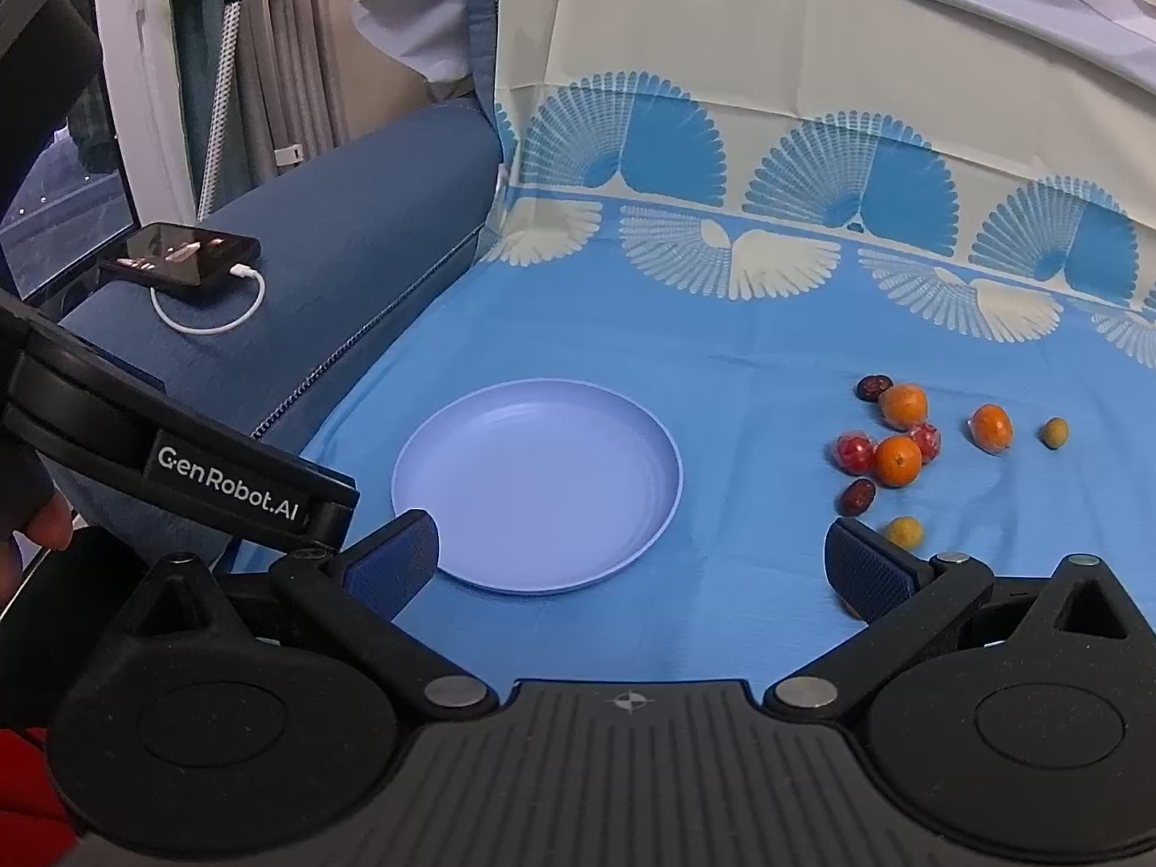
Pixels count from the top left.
**Question:** Rotate the picture 90 degrees anticlockwise: which edge, top or bottom, is the phone now closer to?
Options: bottom | top
**Answer:** bottom

**Question:** If a crop mistakenly cut the phone out of the photo, which half was removed, left or right?
Options: left | right
**Answer:** left

